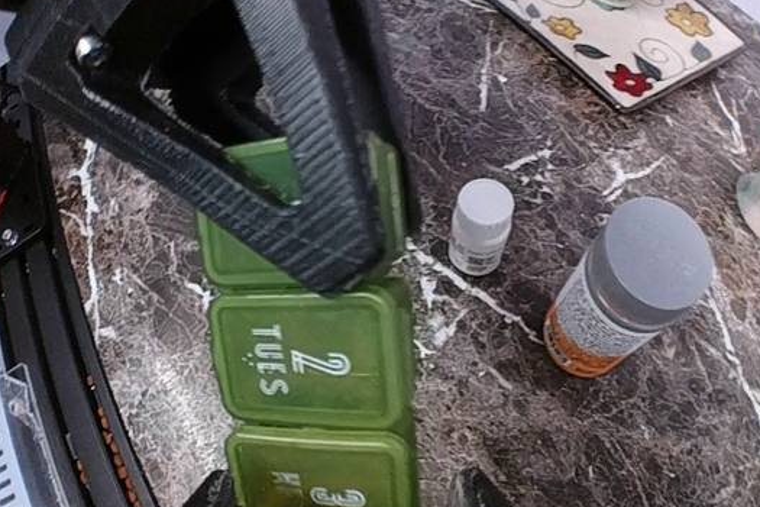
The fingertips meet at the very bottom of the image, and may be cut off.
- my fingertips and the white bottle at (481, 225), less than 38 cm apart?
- Yes
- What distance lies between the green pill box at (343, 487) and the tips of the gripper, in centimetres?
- 0.2 cm
